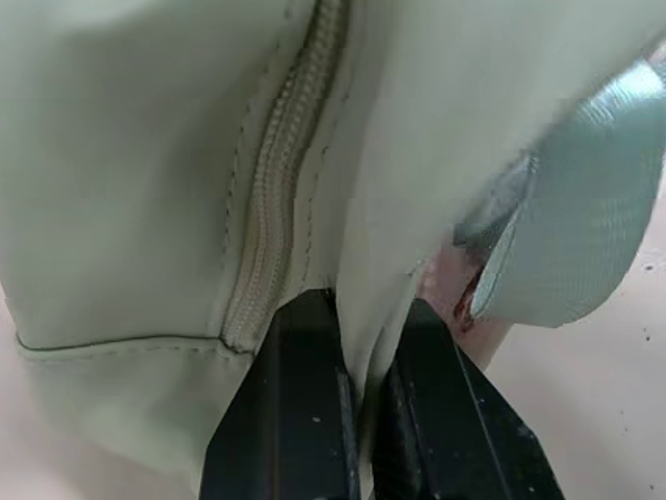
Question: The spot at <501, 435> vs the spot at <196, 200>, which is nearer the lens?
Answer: The spot at <501, 435>.

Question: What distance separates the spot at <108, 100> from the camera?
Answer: 84 mm.

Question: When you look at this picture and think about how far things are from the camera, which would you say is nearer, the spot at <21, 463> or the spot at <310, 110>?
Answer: The spot at <310, 110>.

